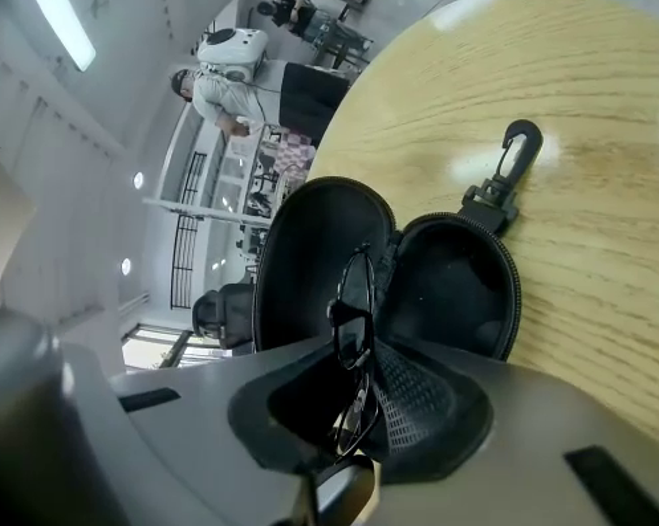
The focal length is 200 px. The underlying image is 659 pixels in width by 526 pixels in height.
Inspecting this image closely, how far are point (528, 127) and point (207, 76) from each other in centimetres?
155.5

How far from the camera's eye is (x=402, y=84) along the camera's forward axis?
0.450 feet

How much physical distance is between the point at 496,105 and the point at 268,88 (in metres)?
1.390

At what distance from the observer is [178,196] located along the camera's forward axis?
2051mm

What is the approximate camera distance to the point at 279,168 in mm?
1761

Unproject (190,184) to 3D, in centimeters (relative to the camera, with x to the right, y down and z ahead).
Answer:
(-513.8, -263.7, 635.8)

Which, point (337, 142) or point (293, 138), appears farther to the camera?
point (293, 138)

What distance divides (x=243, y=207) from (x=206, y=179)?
48.0 centimetres

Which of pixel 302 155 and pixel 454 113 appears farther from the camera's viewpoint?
pixel 302 155

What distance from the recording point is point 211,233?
6932 mm

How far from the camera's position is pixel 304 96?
100.3cm

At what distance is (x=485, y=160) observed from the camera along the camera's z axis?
0.075 meters

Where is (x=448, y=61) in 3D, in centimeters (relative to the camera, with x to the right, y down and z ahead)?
(8.3, -14.8, 8.6)

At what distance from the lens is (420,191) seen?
120 millimetres

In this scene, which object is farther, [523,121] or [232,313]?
[232,313]

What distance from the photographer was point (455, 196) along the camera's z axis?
9.4cm

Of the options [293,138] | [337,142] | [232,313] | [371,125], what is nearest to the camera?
[371,125]

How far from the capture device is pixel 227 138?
6.838ft

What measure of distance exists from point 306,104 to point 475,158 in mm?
1356

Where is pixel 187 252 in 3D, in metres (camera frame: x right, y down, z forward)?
(-5.023, -0.250, 6.540)

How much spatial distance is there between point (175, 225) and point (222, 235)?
1699 millimetres

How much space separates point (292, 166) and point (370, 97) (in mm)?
1600

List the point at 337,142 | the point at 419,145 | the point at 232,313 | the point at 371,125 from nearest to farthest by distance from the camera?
the point at 419,145, the point at 371,125, the point at 337,142, the point at 232,313
